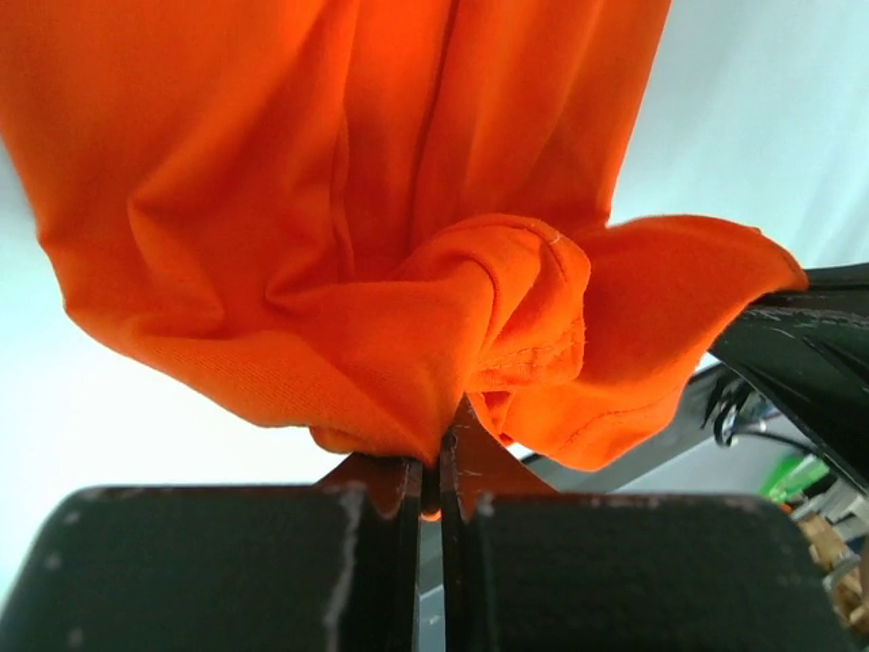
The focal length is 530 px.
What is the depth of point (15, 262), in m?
0.15
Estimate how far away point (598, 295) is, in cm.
16.8
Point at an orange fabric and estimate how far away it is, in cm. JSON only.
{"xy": [330, 211], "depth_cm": 17.0}
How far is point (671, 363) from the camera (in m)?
0.15
